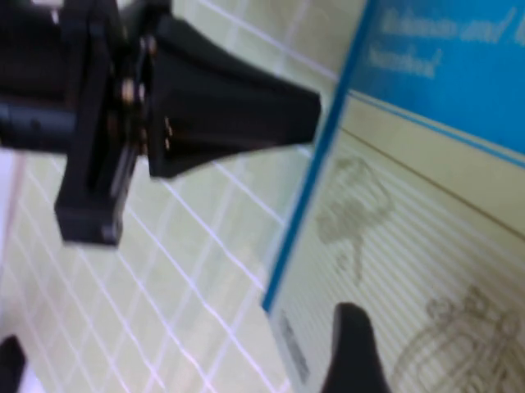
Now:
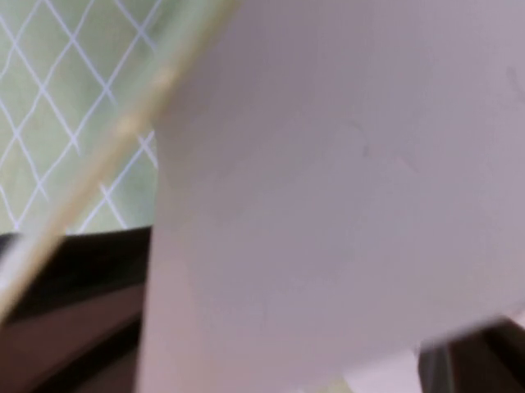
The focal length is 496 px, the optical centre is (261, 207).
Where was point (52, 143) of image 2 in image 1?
[171, 287]
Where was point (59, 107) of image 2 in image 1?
[174, 254]
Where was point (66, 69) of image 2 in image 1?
[175, 219]
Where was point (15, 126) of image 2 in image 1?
[137, 275]
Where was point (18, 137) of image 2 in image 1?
[140, 285]
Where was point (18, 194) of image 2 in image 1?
[147, 338]
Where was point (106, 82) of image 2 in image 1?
[212, 227]
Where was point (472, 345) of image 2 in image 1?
on the gripper
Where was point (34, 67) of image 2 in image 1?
[147, 221]
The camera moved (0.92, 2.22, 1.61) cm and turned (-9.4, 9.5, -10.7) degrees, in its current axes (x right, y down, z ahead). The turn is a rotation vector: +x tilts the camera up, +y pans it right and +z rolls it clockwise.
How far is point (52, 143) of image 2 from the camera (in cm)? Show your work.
Same point in image 1: (171, 287)
Lens distortion: small
With the camera's turn undone = (171, 287) rotated by (9.4, -9.5, 10.7) degrees = (78, 180)
Parallax in y = 180 - 143 = 37 px
Pixels from centre = 180 - 207 = -27 px
Depth = (focal length * move down - pixels from centre * move ahead) / parallax = (496 * 2.22 - (-27) * 1.61) / 37 = (1101.12 - (-43.47)) / 37 = 1144.59 / 37 = 30.9 cm
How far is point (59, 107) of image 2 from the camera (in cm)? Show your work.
Same point in image 1: (174, 254)
Lens distortion: small
With the camera's turn undone = (174, 254) rotated by (9.4, -9.5, 10.7) degrees = (86, 147)
Parallax in y = 147 - 107 = 40 px
Pixels from centre = 147 - 207 = -60 px
Depth = (focal length * move down - pixels from centre * move ahead) / parallax = (496 * 2.22 - (-60) * 1.61) / 40 = (1101.12 - (-96.6)) / 40 = 1197.72 / 40 = 29.9 cm
